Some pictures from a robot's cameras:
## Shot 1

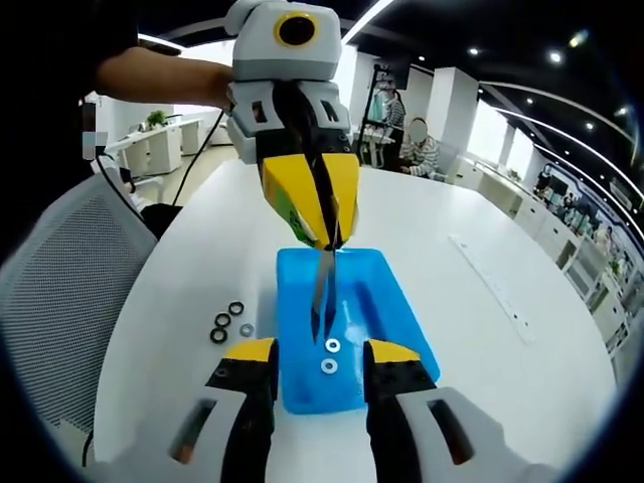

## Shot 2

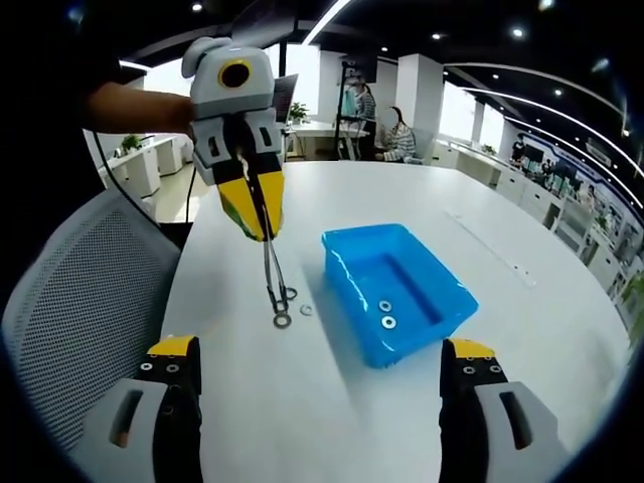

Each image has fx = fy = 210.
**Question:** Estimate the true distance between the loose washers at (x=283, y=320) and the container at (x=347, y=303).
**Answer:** approx. 7.1 centimeters

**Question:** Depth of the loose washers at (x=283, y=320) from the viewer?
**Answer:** approx. 21.6 centimeters

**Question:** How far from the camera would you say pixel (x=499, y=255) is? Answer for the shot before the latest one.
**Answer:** approx. 40.0 centimeters

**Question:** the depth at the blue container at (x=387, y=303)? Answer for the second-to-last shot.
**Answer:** approx. 21.7 centimeters

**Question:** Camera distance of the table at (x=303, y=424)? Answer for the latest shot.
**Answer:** approx. 12.8 centimeters

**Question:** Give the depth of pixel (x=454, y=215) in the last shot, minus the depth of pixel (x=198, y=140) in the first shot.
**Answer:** -260.7 centimeters

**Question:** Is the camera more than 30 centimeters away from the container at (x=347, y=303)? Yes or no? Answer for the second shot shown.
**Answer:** no

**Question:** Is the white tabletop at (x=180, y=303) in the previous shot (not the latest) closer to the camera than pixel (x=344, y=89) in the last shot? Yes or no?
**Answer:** yes

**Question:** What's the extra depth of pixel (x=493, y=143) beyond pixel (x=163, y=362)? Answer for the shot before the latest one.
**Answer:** approx. 327.8 centimeters

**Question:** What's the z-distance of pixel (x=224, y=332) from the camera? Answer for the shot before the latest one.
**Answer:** approx. 18.9 centimeters

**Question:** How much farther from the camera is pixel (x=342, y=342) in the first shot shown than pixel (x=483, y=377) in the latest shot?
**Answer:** 14.5 centimeters

